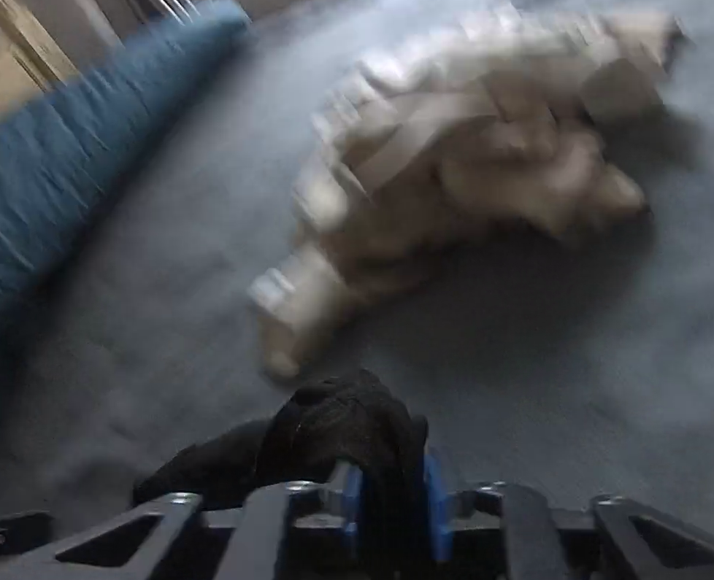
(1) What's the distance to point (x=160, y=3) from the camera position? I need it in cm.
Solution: Close to 162.5 cm.
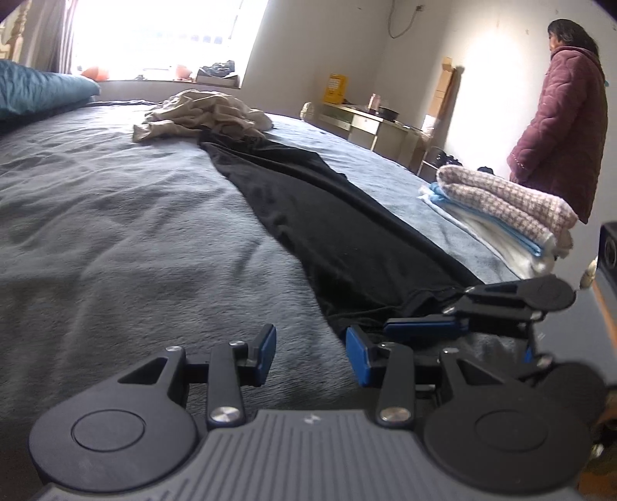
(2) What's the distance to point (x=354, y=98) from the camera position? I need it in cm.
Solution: Close to 222.8 cm.
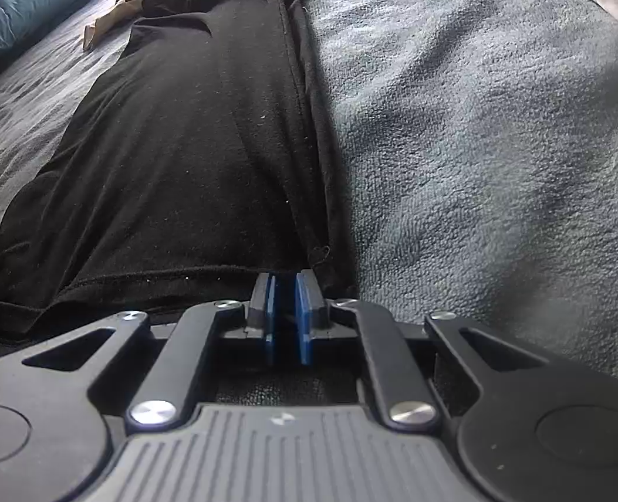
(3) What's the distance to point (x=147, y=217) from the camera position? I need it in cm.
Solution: Close to 20.5 cm.
